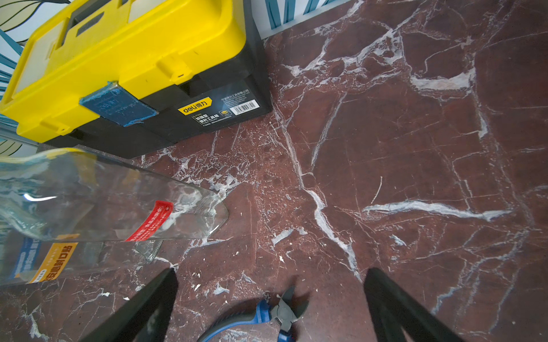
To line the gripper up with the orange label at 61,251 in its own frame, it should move 22.7cm left and 8.1cm down.
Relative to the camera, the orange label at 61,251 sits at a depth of 20.9cm.
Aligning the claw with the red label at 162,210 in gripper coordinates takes 10.5cm left and 3.0cm down.
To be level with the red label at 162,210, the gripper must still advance 8.7cm.
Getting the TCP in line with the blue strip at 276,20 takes 1.2cm right and 16.3cm up.
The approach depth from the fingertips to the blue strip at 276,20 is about 40.8cm.
